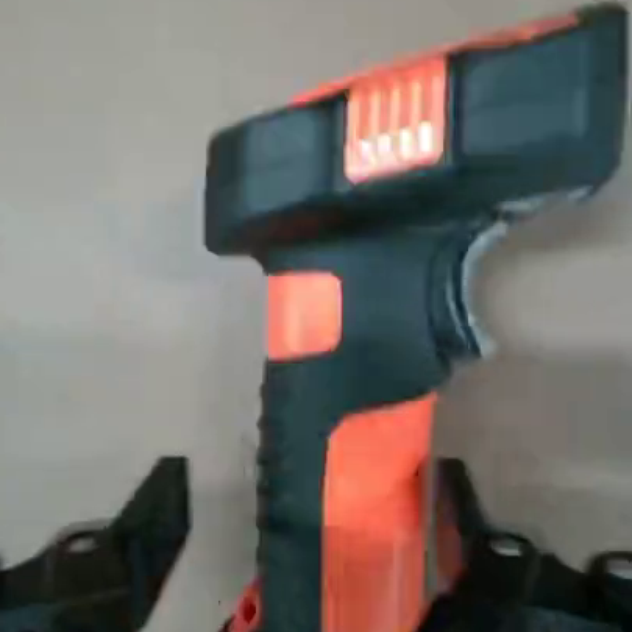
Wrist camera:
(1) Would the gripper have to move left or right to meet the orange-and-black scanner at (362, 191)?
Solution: Right
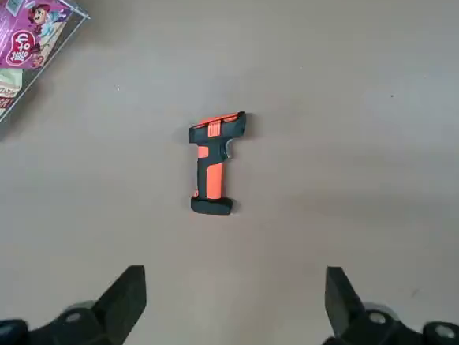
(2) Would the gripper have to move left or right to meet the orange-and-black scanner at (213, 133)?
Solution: Left
